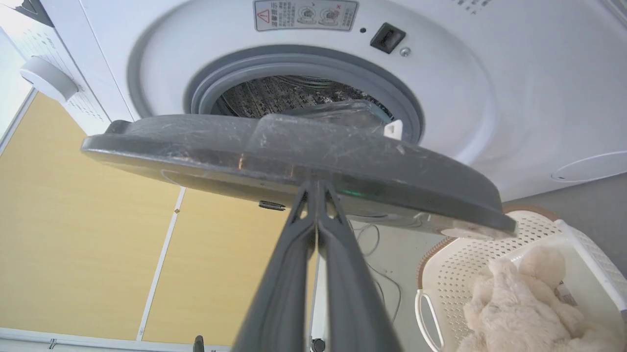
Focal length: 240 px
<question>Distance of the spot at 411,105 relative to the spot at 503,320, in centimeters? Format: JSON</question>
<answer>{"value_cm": 32.8}</answer>
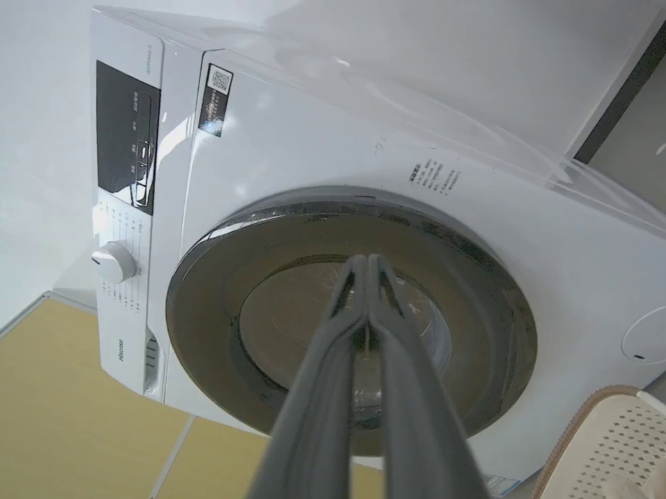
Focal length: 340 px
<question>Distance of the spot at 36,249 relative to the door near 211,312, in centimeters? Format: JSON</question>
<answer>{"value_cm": 124.8}</answer>
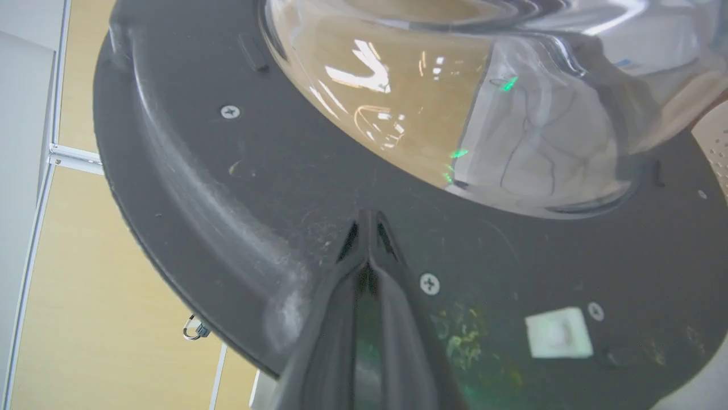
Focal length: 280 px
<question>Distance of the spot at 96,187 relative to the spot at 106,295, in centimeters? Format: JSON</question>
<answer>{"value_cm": 35.4}</answer>
